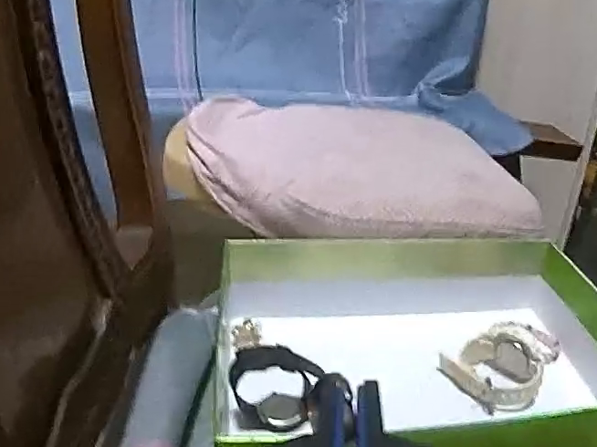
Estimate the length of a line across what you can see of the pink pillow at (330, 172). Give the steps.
Actual size ≈ 35.6 cm
Edges: (190, 162), (525, 188)
Size in the image = √((525 - 190)² + (188 - 162)²) = 336 px
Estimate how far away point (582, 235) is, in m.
1.359
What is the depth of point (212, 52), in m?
0.979
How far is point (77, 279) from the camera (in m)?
0.252
